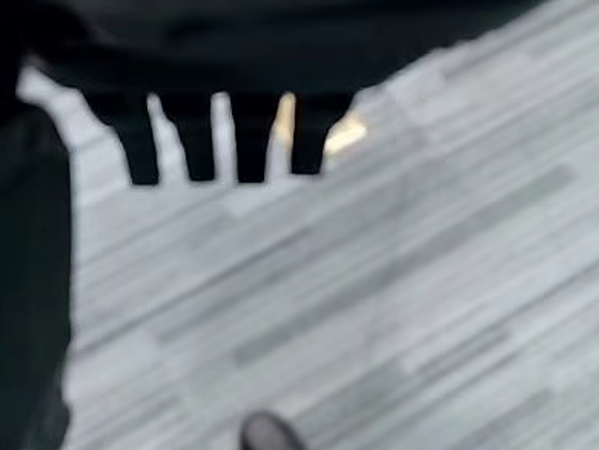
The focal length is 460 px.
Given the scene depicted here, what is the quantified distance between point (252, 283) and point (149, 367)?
177mm

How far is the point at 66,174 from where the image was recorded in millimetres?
86

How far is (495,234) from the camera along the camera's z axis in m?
0.72

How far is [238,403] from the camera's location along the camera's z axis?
61.7 centimetres

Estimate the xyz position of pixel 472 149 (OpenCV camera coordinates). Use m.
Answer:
(0.264, -0.118, 0.746)

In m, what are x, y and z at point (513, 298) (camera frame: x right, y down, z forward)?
(0.297, 0.101, 0.700)

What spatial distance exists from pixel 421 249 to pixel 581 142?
12.42 inches

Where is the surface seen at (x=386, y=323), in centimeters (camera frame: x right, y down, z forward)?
(11.7, 13.4, 67.0)

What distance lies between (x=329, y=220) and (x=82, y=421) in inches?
16.93

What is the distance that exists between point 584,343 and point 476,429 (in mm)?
195

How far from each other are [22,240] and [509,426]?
2.332ft

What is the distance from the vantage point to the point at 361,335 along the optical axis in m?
0.66

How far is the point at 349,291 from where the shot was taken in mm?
672

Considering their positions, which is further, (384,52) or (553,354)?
(553,354)

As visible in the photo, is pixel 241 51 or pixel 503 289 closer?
pixel 241 51

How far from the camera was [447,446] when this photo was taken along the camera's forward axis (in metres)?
0.64

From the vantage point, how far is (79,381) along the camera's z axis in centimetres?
60.6

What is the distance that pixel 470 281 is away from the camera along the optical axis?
2.290ft

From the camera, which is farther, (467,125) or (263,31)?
(467,125)

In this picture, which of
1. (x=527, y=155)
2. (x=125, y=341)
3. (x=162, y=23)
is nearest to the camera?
(x=162, y=23)

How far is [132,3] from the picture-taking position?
51mm

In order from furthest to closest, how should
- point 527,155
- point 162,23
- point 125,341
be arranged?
1. point 527,155
2. point 125,341
3. point 162,23

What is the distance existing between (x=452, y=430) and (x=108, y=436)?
1.456 ft
